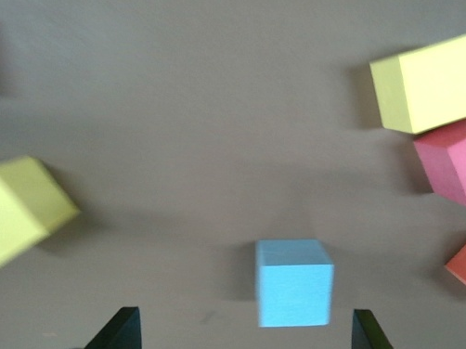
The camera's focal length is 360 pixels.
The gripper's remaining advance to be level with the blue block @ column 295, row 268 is 13.5 cm.
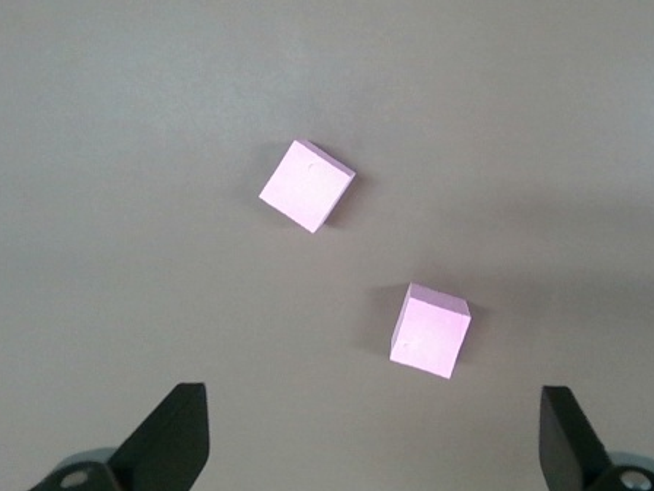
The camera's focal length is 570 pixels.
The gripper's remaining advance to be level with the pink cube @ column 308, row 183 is 35.7 cm.
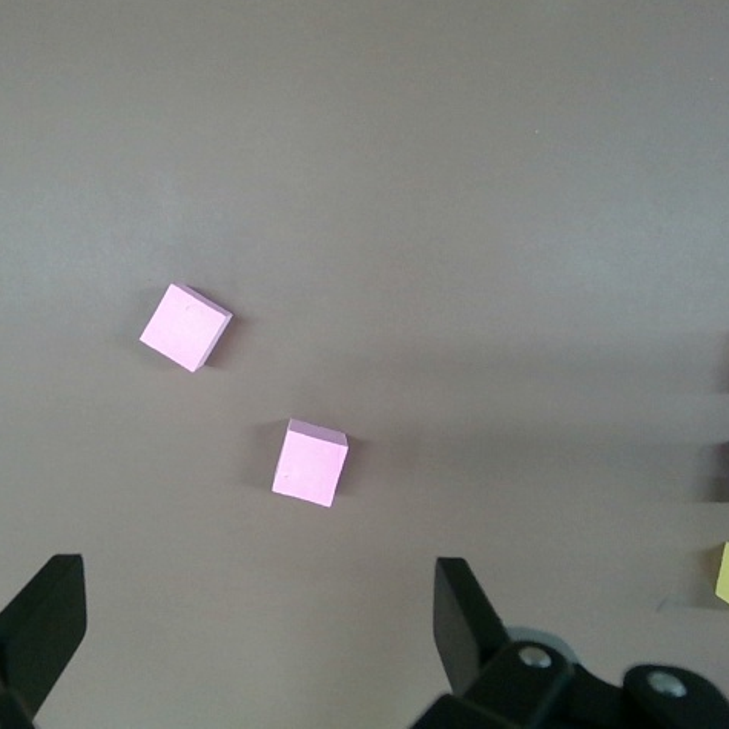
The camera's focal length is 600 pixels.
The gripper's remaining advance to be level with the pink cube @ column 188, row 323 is 40.7 cm.
